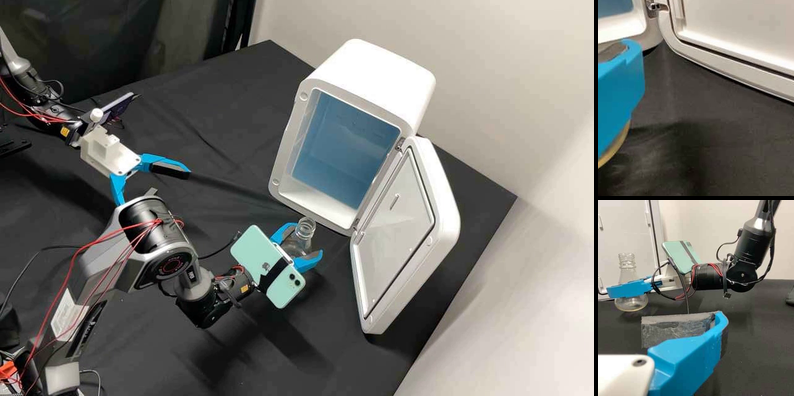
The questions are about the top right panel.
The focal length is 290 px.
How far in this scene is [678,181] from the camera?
20.5 cm

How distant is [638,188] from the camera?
0.20 meters

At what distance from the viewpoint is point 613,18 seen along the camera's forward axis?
0.41 meters

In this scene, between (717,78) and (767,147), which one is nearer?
(767,147)

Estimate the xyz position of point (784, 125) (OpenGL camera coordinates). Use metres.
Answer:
(0.070, -0.022, -0.234)

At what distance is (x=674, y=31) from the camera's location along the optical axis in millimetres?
324

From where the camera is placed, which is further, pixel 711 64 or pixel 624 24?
pixel 624 24

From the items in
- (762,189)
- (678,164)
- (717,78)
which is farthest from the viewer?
(717,78)

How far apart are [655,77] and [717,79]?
0.220ft

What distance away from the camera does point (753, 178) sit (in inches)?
7.84

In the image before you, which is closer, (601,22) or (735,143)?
(735,143)

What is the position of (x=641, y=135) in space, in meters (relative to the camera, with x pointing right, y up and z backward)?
(-0.045, -0.031, -0.246)

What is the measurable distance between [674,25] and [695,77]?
6.1 centimetres

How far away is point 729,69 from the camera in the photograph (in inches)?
11.18

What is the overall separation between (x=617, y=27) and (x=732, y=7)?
0.18 metres

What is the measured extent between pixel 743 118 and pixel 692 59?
0.346 feet

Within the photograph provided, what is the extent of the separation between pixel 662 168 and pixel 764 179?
0.07 meters

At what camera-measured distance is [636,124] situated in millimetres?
258

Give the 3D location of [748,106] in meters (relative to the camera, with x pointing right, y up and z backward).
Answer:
(0.046, -0.007, -0.259)

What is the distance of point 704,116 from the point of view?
25.5 centimetres

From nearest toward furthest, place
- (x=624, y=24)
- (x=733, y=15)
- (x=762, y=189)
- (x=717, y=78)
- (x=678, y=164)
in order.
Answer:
(x=762, y=189)
(x=678, y=164)
(x=733, y=15)
(x=717, y=78)
(x=624, y=24)

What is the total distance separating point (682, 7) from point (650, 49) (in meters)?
0.09

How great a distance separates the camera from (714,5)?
267 millimetres
